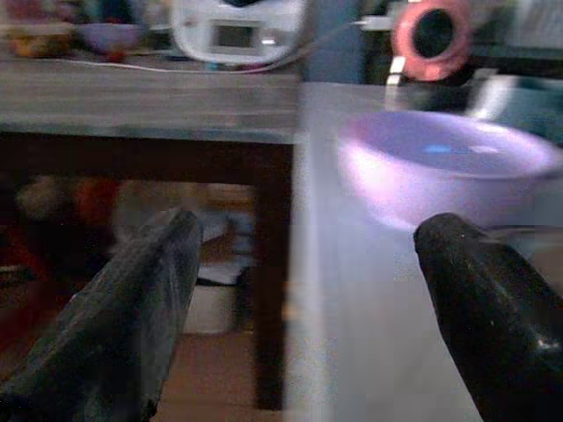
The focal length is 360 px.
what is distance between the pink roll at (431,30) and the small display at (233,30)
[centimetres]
38.9 centimeters
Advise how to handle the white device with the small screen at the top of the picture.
Lift gently, minding the cable and screen
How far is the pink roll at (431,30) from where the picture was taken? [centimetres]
62.6 centimeters
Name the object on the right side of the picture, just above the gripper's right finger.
a pale purple bowl
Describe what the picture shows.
A blurry view between two black gripper fingers shows tabletops holding a pale purple bowl, a pink ring-shaped object and a white device with a small screen, with clutter stored underneath.
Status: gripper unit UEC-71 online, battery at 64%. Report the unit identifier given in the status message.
The unit identifier is UEC-71.
